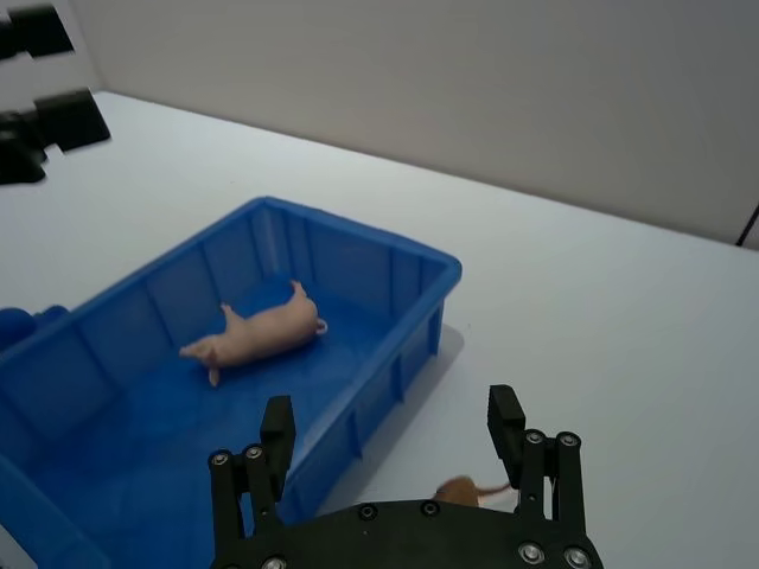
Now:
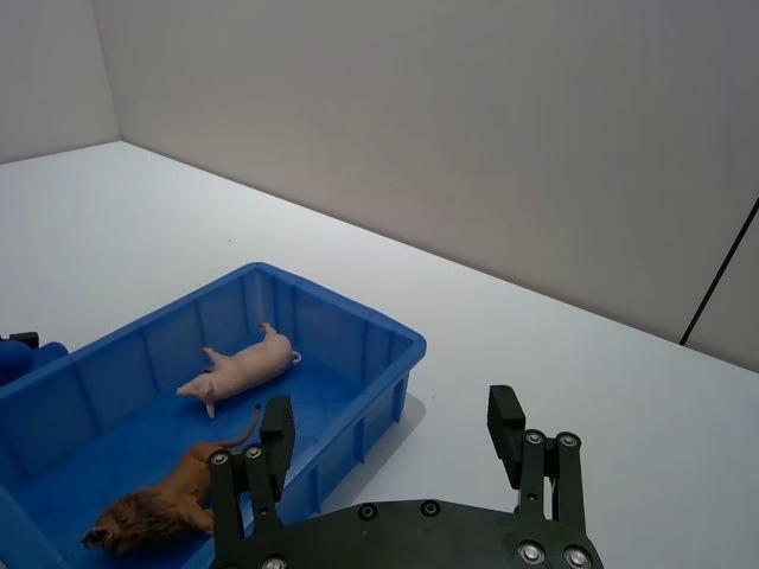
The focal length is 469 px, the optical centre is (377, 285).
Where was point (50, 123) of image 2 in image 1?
[27, 78]
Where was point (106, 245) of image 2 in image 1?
[103, 201]
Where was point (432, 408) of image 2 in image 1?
[470, 338]
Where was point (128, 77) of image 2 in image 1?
[102, 16]
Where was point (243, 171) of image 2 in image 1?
[239, 108]
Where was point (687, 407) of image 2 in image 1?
[756, 313]
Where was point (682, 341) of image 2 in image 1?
[739, 242]
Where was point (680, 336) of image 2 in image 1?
[737, 236]
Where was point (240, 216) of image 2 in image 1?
[241, 156]
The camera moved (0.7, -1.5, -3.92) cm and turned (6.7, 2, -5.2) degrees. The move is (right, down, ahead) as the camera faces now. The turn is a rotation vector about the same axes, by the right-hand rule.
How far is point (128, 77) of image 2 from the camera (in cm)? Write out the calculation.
Match in image 1: (102, 16)
Lens distortion: small
Corrected for the turn = (102, 16) rotated by (-6.7, -2, 5.2) degrees = (119, 57)
Disparity in y = 57 − 77 = -20 px
Pixels from centre = 57 − 285 = -228 px
Depth = (focal length × move down − pixels from centre × move ahead) / disparity = (469 × (-1.5) − (-228) × (-3.92)) / (-20) = (-703.5 − 893.76) / (-20) = -1597.26 / (-20) = 79.9 cm
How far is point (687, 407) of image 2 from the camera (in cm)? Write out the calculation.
Match in image 1: (756, 313)
Lens distortion: small
Corrected for the turn = (756, 313) rotated by (-6.7, -2, 5.2) degrees = (730, 401)
Disparity in x = 730 − 687 = 43 px
Pixels from centre = 730 − 377 = 353 px
Depth = (focal length × move right − pixels from centre × move ahead) / disparity = (469 × 0.7 − 353 × (-3.92)) / 43 = (328.3 − (-1383.76)) / 43 = 1712.06 / 43 = 39.8 cm
